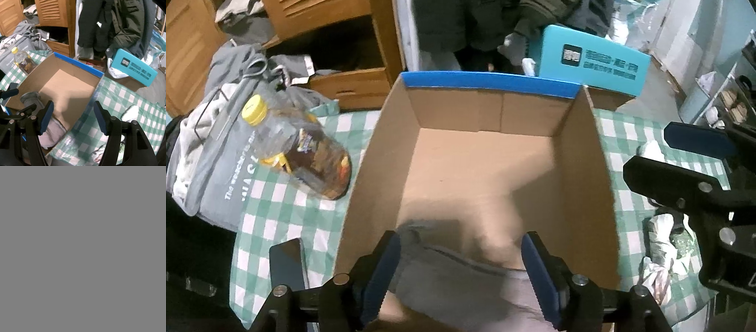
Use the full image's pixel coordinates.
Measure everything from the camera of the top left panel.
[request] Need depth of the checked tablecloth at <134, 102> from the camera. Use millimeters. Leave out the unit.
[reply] 318
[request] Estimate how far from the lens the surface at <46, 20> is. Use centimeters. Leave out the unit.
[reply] 53.6
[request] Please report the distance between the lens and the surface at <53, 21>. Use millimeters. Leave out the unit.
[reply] 531
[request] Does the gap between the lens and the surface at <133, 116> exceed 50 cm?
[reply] No.
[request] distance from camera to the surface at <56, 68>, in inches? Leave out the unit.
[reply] 14.3
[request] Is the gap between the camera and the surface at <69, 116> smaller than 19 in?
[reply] Yes.
